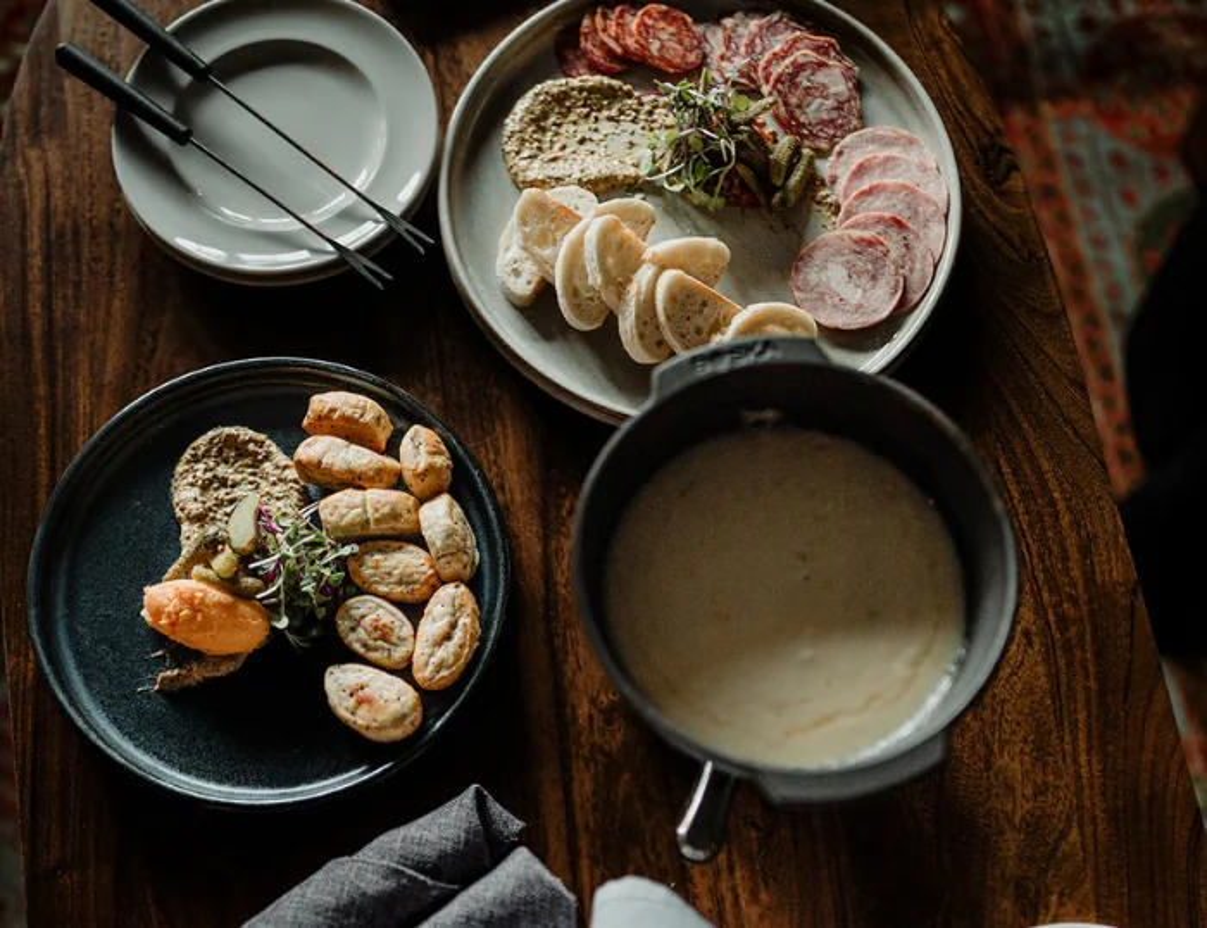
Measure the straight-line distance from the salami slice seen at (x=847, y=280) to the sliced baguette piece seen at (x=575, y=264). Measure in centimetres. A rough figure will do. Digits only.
15
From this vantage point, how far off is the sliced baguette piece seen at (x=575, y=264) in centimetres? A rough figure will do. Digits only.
98
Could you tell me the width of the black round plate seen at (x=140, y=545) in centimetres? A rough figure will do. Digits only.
26
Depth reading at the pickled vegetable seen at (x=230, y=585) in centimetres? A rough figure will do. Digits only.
94
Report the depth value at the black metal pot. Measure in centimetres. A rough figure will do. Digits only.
87
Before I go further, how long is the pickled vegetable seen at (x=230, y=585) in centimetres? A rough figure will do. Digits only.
4
